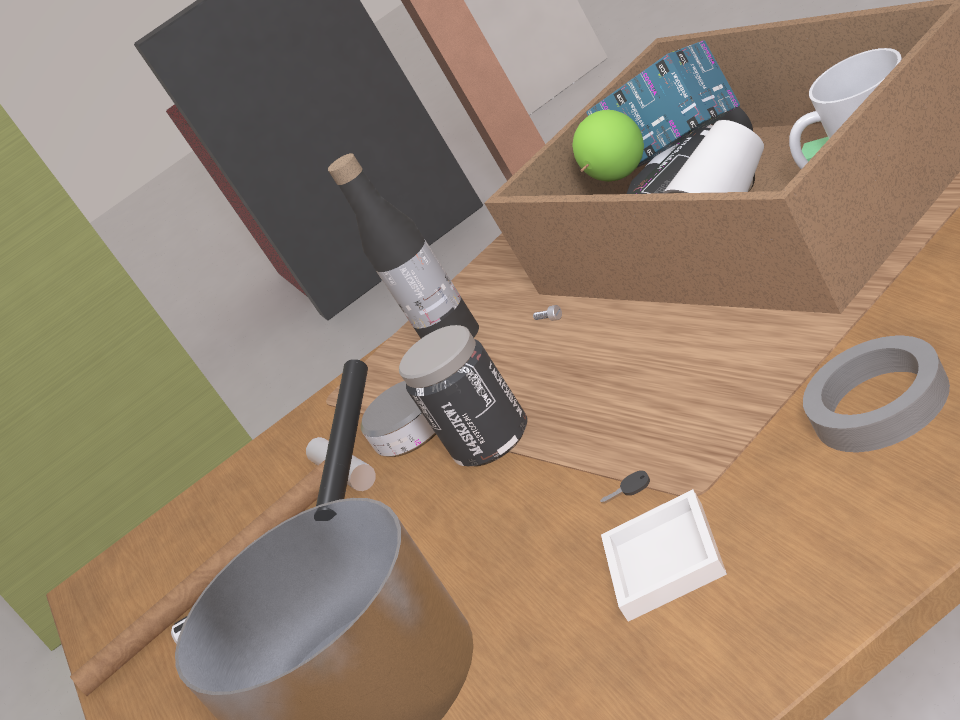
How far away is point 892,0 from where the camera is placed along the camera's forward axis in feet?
11.622

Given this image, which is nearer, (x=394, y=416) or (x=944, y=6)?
(x=944, y=6)

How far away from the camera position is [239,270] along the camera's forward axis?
172.59 inches

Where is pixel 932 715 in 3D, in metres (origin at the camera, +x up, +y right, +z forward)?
(-0.430, 0.547, 1.806)

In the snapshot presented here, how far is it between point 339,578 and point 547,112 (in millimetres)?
3028

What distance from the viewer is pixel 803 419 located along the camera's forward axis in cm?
116.7

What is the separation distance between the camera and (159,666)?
1366mm

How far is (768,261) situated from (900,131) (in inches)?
6.38

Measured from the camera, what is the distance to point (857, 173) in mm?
1254

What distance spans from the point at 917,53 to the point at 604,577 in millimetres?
537

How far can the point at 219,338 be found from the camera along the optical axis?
4.027m

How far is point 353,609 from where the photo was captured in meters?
1.253

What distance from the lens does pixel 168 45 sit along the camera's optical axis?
11.174ft

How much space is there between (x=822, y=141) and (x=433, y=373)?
1.489 ft

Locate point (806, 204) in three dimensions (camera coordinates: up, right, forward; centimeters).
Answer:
(12.7, 26.6, 121.8)

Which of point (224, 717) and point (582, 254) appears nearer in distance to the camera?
point (224, 717)

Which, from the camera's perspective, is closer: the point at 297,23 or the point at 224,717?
the point at 224,717
